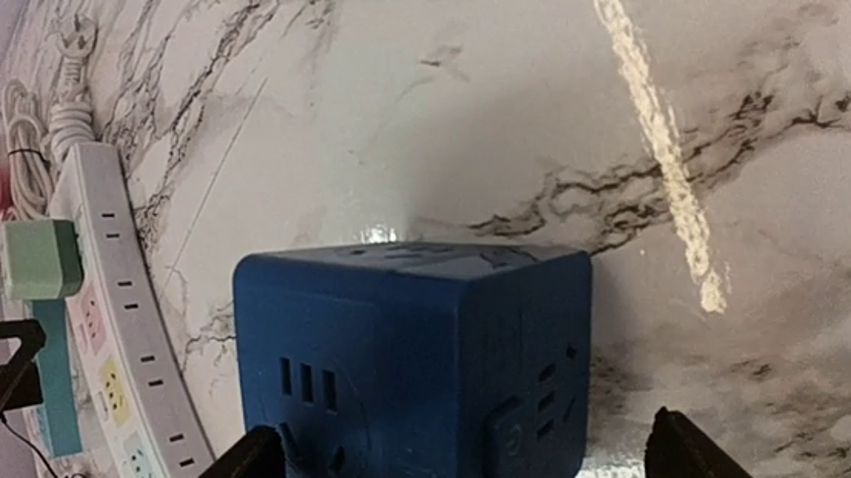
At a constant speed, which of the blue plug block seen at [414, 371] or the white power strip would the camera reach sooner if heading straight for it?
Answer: the blue plug block
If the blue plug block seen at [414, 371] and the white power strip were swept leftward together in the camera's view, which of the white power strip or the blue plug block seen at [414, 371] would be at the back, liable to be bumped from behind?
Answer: the blue plug block
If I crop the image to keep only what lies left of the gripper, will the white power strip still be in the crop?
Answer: yes
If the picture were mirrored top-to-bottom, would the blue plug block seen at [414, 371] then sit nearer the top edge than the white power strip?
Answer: no
